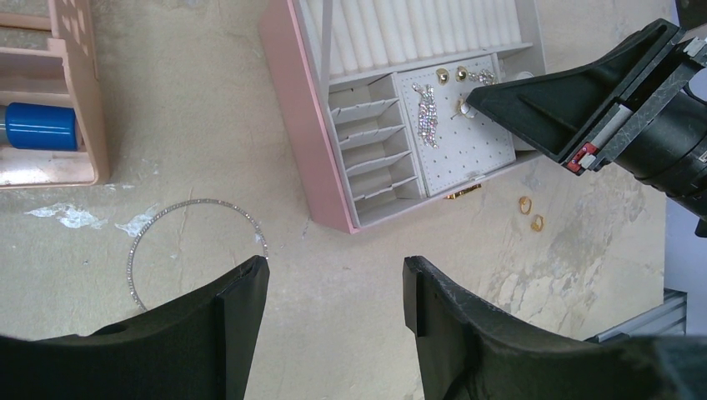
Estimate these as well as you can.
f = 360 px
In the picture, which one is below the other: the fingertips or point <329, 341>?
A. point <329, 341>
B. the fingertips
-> A
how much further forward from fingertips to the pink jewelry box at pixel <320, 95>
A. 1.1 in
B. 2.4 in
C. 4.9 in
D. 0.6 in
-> C
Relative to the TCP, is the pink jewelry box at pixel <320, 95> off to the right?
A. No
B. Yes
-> A
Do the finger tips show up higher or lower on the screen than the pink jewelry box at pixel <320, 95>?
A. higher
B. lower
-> B
